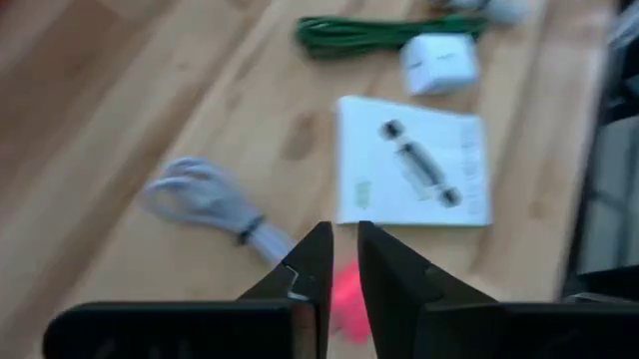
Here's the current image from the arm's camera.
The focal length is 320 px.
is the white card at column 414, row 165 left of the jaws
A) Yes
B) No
B)
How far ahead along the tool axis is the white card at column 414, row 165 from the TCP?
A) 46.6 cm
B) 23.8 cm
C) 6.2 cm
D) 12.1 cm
D)
